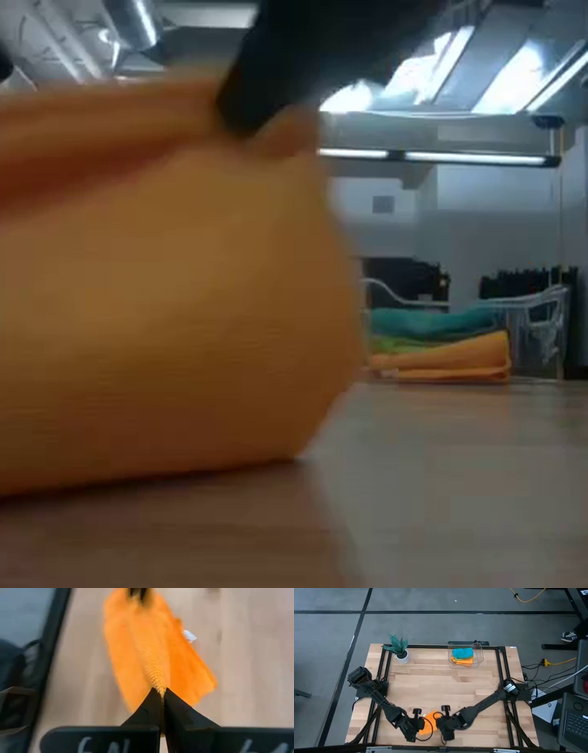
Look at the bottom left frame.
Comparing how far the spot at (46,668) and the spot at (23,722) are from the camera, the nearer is the spot at (23,722).
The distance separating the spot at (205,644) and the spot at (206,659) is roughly 1.0 inches.
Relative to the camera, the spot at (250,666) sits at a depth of 9.0 inches.
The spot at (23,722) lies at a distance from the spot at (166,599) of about 10.0 inches.
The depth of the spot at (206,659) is 8.9 inches.
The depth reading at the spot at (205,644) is 9.1 inches.
